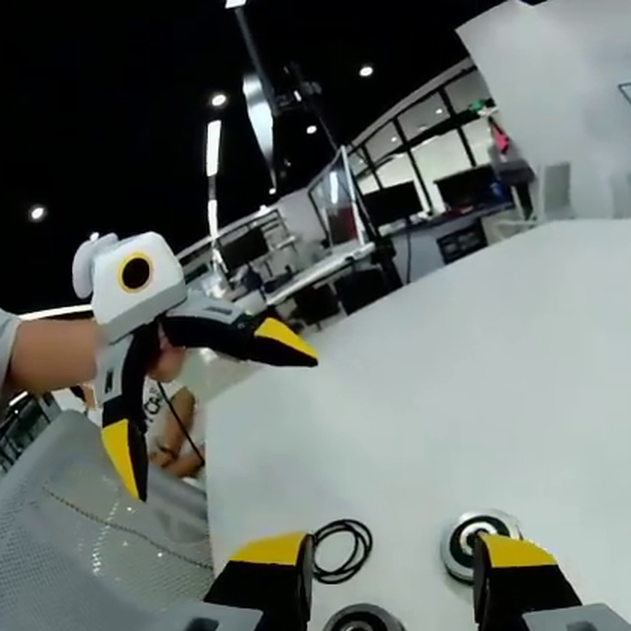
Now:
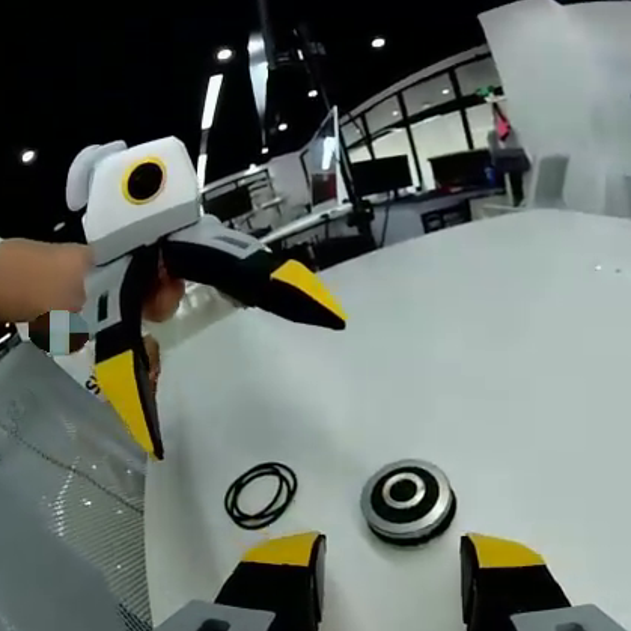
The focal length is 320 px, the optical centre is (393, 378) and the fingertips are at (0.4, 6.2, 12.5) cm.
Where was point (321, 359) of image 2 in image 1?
[357, 401]
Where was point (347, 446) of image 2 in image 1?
[392, 489]
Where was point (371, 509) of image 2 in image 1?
[449, 556]
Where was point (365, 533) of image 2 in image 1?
[444, 578]
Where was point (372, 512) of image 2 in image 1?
[451, 559]
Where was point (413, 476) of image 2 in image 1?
[484, 524]
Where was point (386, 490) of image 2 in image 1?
[463, 538]
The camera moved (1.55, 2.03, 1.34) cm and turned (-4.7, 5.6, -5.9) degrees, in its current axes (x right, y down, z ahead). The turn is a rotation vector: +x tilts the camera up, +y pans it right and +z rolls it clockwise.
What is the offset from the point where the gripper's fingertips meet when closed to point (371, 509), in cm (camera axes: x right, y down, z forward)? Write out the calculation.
Same point in image 1: (449, 556)
Lens distortion: too large to triangulate
Depth by eye ≈ 13.6 cm
Right of the camera ≈ -1.0 cm
Down from the camera ≈ 5.9 cm
Offset = (right, down, depth) - fingertips = (-1.0, 5.9, 13.6) - (0.4, 6.2, 12.5) = (-1.4, -0.3, 1.1) cm
Between the fingers? maybe
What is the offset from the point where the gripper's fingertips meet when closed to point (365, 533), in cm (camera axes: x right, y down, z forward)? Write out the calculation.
Same point in image 1: (444, 578)
Lens distortion: too large to triangulate
Depth by eye ≈ 14.5 cm
Right of the camera ≈ -1.4 cm
Down from the camera ≈ 7.7 cm
Offset = (right, down, depth) - fingertips = (-1.4, 7.7, 14.5) - (0.4, 6.2, 12.5) = (-1.8, 1.5, 2.0) cm
Between the fingers? no
